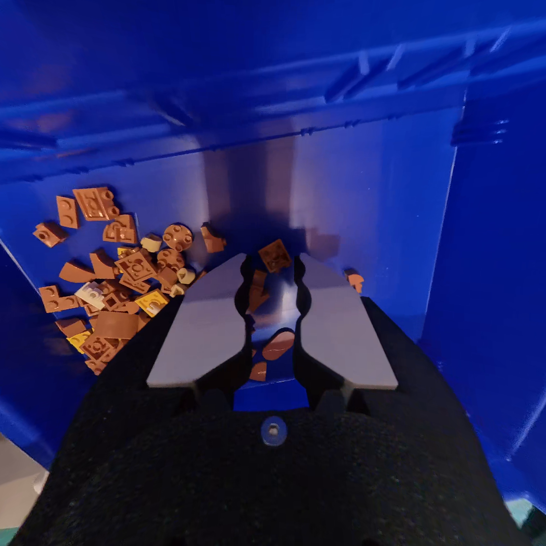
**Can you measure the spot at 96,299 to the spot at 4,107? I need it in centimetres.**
10.7 centimetres

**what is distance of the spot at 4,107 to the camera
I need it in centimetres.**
4.5 centimetres

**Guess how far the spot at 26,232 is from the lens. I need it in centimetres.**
12.8 centimetres

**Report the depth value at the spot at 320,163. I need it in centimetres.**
12.6 centimetres

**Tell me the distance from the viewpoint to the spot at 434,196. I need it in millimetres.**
140 millimetres

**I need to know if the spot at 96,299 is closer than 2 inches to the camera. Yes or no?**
no

